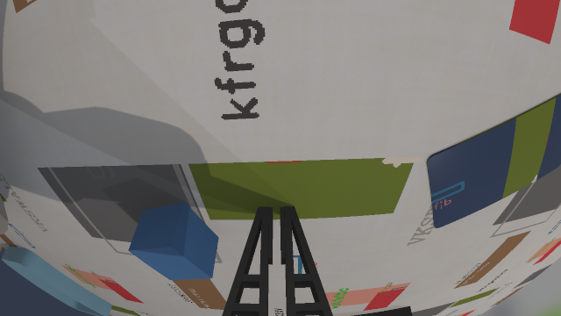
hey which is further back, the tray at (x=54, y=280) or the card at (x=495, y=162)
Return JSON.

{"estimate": "tray"}

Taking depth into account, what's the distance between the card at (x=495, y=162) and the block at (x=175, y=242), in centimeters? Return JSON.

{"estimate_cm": 12.7}

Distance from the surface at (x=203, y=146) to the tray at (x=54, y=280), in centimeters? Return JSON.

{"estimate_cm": 26.5}

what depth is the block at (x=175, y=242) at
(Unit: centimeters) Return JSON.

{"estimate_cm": 8.4}

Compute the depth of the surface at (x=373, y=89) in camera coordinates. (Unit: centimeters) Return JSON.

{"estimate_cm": 6.5}

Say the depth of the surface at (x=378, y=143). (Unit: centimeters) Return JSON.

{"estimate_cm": 7.7}

